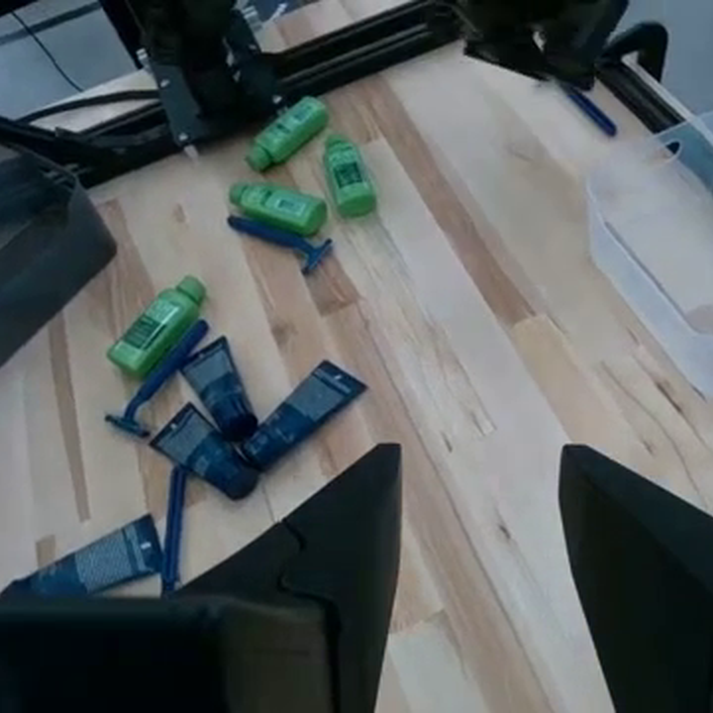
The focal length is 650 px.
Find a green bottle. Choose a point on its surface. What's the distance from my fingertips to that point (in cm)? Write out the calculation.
Where the fingertips would meet: at (483, 468), depth ~ 10.9 cm
Green bottle: at (171, 315), depth ~ 55.2 cm
Ahead = object depth - fingertip depth = 55.2 - 10.9 = 44.3 cm
Right of the fingertips ~ -22.5 cm
Down from the fingertips ~ -5.5 cm
Distance = sqrt(ahead**2 + right**2 + down**2) = sqrt(44.3**2 + (-22.5)**2 + (-5.5)**2) = 50.0 cm
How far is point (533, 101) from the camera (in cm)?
66.6
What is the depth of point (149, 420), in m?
0.53
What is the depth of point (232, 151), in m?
0.69
